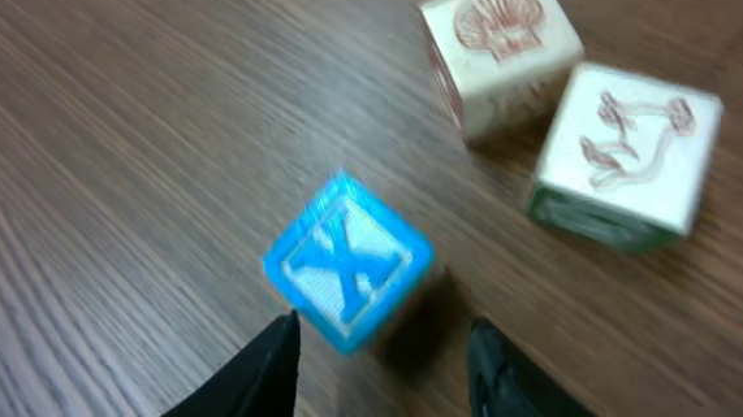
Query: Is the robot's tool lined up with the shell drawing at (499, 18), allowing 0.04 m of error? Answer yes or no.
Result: No.
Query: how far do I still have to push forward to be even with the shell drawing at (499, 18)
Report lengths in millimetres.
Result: Approx. 38 mm.
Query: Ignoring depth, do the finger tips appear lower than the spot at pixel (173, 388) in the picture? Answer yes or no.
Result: No.
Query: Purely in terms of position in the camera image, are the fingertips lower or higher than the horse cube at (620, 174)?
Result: Lower.
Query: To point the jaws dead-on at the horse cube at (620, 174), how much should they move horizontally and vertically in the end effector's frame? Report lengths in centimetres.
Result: Right by 4.9 cm; up by 3.7 cm.
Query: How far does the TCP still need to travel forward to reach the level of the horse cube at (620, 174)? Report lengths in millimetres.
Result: Approx. 8 mm.
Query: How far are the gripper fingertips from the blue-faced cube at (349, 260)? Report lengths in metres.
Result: Approx. 0.019 m.
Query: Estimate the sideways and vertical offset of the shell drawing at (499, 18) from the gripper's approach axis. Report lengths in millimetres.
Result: Right by 28 mm; up by 65 mm.
